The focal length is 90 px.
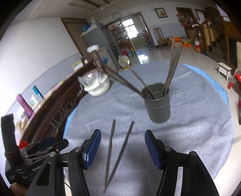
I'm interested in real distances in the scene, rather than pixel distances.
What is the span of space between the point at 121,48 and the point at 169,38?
2224 millimetres

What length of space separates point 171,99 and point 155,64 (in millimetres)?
417

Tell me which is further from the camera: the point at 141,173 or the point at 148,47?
the point at 148,47

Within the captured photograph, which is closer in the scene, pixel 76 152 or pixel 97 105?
pixel 76 152

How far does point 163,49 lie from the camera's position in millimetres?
2964

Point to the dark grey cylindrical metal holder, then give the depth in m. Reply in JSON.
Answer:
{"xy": [157, 104], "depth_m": 0.216}

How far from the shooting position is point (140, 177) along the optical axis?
0.564ft

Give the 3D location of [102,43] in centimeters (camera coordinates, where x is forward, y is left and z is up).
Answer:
(229.4, 58.6, 188.7)

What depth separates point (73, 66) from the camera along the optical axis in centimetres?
162.1

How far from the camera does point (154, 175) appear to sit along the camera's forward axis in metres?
0.16

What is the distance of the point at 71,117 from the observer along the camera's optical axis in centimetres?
52.6

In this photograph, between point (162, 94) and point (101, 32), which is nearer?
point (162, 94)

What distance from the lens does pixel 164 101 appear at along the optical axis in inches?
8.30

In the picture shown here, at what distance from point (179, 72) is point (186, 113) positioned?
294 mm

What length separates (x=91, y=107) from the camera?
1.685 feet

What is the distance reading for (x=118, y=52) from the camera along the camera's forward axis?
9.794 feet

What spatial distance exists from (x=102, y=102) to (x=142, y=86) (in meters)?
0.23

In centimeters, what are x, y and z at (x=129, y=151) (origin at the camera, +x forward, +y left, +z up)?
(24.0, -2.1, -12.7)
